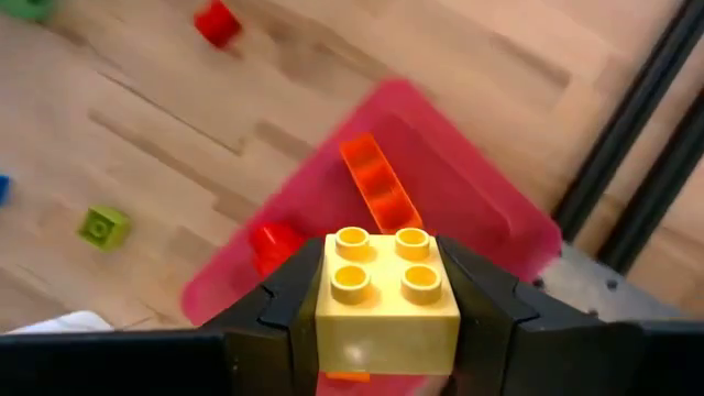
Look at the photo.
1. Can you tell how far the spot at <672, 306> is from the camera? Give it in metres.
Around 0.320 m.
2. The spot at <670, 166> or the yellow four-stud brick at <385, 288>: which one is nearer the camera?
Should be the yellow four-stud brick at <385, 288>.
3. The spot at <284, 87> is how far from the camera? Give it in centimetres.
The depth is 33.7 cm.
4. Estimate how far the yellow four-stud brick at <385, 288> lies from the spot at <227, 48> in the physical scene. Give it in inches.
The distance is about 12.8 in.
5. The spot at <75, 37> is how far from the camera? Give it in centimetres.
The spot at <75, 37> sits about 34.6 cm away.
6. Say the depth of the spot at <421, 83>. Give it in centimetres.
Close to 33.0 cm.
